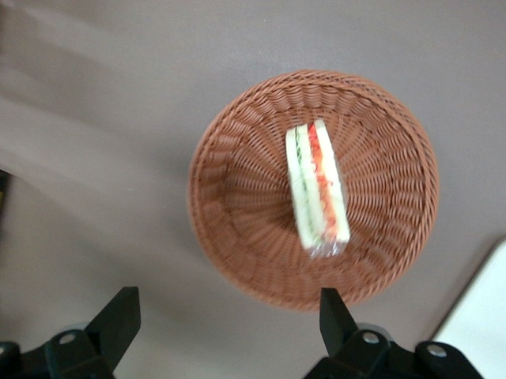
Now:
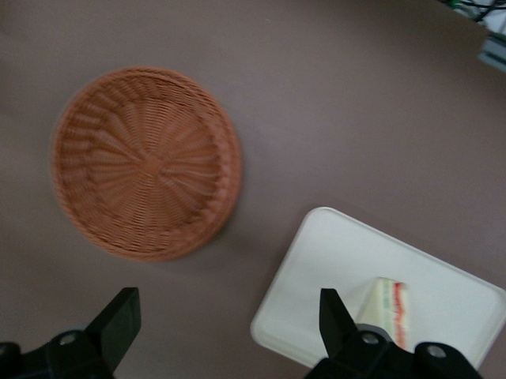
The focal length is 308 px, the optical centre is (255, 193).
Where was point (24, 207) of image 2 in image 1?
[144, 240]
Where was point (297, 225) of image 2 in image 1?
[478, 261]
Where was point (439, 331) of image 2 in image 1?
out of view
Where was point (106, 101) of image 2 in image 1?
[252, 117]
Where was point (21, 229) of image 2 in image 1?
[141, 265]
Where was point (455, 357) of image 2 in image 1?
on the gripper
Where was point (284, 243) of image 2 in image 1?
[458, 281]
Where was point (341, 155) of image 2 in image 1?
out of view
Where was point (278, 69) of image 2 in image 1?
[478, 64]
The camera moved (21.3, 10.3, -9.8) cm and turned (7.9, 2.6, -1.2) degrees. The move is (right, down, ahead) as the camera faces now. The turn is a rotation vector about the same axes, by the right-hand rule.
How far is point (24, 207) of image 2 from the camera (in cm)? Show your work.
Match in image 1: (144, 240)
Lens distortion: small
Without the rotation = (144, 240) rotated by (-7.9, -2.6, 1.2) degrees = (123, 283)
Disparity in x = 123 − 24 = 99 px
Pixels from centre = 123 − 255 = -132 px
Depth = (focal length × move right − pixels from centre × move ahead) / disparity = (308 × 21.3 − (-132) × (-9.8)) / 99 = (6560.4 − 1293.6) / 99 = 5266.8 / 99 = 53.2 cm
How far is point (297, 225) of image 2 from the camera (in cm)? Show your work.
Match in image 1: (478, 261)
Lens distortion: small
Without the rotation = (478, 261) rotated by (-7.9, -2.6, 1.2) degrees = (464, 309)
Disparity in x = 464 − 297 = 167 px
Pixels from centre = 464 − 255 = 209 px
Depth = (focal length × move right − pixels from centre × move ahead) / disparity = (308 × 21.3 − 209 × (-9.8)) / 167 = (6560.4 − (-2048.2)) / 167 = 8608.6 / 167 = 51.5 cm
